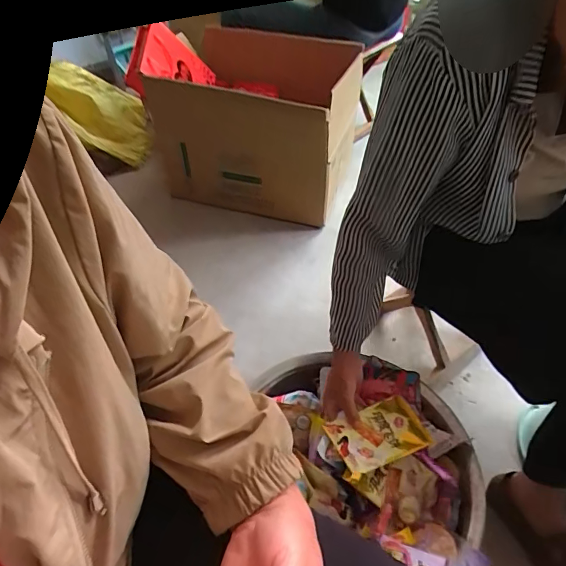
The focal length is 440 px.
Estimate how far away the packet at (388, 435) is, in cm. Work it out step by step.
Edges: (337, 451), (418, 417)
Real size ≈ 14.7 cm
Size in the image = sqrt((418 - 337)^2 + (451 - 417)^2) = 88 px
Depth = focal length * real size / size in the image = 440 * 14.7 / 88 = 73.5 cm
